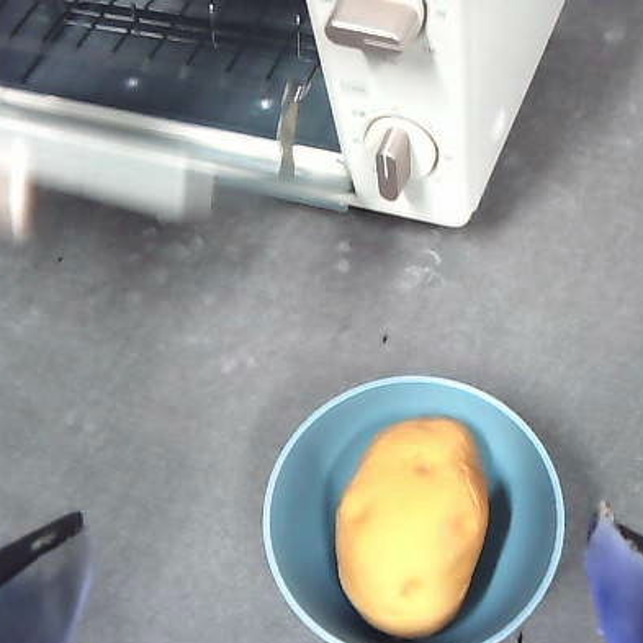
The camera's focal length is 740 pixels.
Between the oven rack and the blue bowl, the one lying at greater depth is the oven rack.
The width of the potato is 0.06 m.
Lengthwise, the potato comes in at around 0.09 m.
